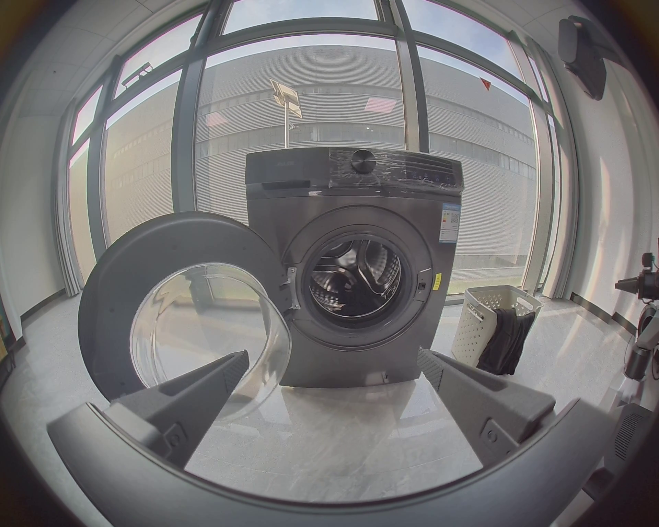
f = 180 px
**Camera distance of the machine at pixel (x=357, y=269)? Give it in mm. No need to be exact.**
778 mm.

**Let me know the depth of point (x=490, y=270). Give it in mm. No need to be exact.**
1210 mm.

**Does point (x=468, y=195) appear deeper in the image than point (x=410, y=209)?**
Yes.

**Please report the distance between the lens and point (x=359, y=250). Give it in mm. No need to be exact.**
751 mm.

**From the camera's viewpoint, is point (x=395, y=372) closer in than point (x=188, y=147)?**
Yes.

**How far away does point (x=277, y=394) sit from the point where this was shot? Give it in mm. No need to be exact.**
609 mm.

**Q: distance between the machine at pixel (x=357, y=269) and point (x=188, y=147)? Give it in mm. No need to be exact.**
1349 mm.

